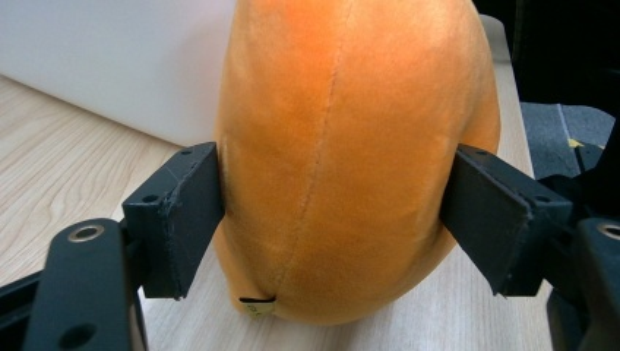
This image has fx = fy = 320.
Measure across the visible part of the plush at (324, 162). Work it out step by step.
True size ≈ 6.8 cm
Edge pixels: (220, 162), (451, 162)
Apparent size = 451 − 220 = 231 px
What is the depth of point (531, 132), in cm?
173.0
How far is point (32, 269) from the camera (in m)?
0.159
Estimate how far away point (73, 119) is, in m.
0.235
